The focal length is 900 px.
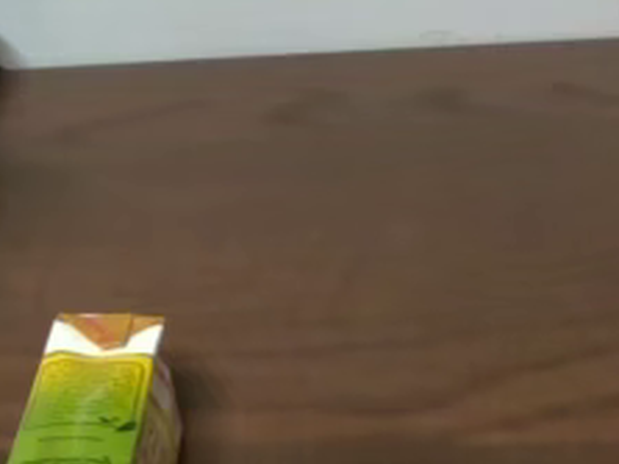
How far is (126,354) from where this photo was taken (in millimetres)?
279

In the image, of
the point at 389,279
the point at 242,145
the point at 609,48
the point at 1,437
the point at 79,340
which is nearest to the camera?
the point at 79,340

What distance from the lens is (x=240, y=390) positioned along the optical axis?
0.35m

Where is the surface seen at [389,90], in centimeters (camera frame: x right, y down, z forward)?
(4.7, -8.7, 56.0)

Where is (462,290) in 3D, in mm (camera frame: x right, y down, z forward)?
(63, 24, 395)

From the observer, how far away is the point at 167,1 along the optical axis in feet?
1.92

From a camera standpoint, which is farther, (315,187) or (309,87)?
(309,87)

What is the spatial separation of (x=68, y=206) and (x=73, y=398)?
0.21m

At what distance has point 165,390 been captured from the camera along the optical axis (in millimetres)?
288

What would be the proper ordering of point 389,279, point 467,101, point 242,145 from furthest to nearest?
point 467,101, point 242,145, point 389,279

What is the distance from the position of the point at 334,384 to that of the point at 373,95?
25.4 centimetres

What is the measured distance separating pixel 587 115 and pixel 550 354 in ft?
0.69

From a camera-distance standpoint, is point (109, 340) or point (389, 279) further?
point (389, 279)

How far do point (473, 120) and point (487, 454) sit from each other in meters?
0.25

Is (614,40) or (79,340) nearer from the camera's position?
(79,340)

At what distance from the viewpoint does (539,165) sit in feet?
1.58

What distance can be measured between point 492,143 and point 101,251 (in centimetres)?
22.0

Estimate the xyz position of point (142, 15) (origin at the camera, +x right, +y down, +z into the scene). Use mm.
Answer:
(-112, -145, 590)

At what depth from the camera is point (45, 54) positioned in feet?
1.97

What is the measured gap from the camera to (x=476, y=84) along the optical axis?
22.22 inches

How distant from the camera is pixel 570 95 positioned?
550 millimetres

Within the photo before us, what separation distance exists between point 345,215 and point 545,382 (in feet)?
0.44

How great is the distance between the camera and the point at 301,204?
45.4 cm
